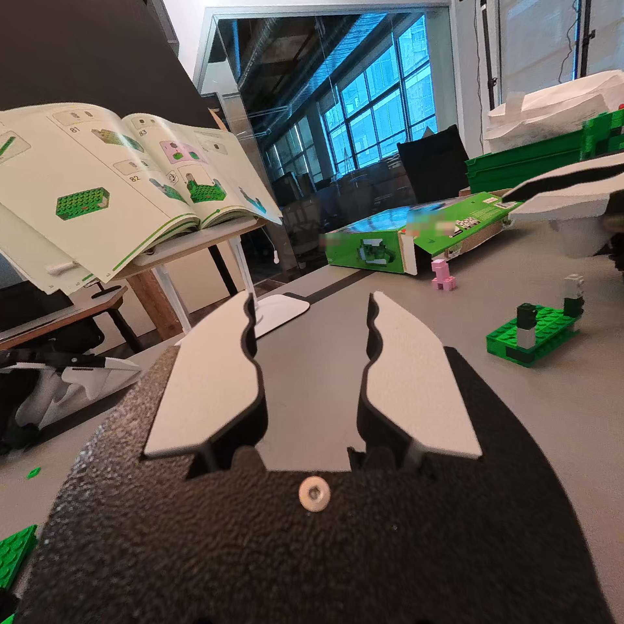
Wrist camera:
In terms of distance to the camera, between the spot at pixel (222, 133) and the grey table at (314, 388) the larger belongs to the spot at pixel (222, 133).
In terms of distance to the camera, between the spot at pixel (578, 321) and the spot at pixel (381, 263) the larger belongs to the spot at pixel (381, 263).
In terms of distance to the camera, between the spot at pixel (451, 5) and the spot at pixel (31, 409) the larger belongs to the spot at pixel (451, 5).
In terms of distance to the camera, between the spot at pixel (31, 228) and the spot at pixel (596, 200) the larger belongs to the spot at pixel (31, 228).
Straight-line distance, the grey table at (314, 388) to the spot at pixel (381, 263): 31 cm.
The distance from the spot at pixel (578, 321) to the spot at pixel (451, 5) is 477 cm.
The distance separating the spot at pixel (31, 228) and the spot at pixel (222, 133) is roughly 34 cm.
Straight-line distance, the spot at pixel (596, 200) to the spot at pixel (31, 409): 62 cm.
